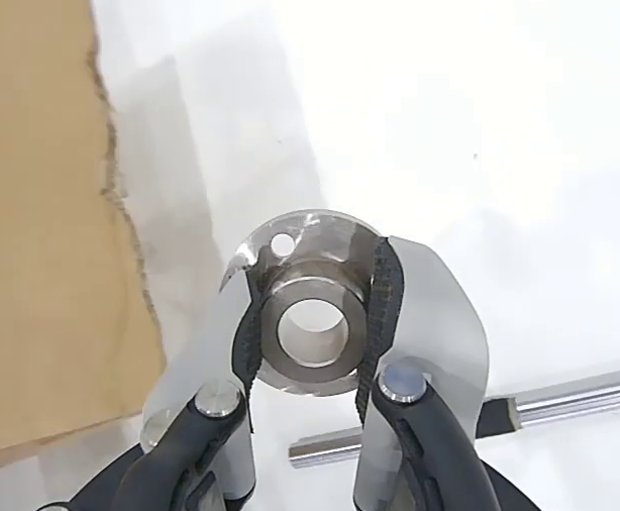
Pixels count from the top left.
Q: Camera-to-flanged metal bushing located at (311, 317) range (mm)? Number only.
A: 117
Q: Camera-to-steel rod located at (595, 391) range (mm)? Number only.
A: 240
Q: Camera-to-spot at pixel (482, 107) range (mm)? Number only.
A: 274
Q: Camera-to-spot at pixel (264, 5) range (mm)? Number only.
A: 334
Q: Camera-to-spot at pixel (570, 181) range (mm)? Number only.
A: 253
Q: Camera-to-spot at pixel (295, 338) range (mm)? Number only.
A: 117
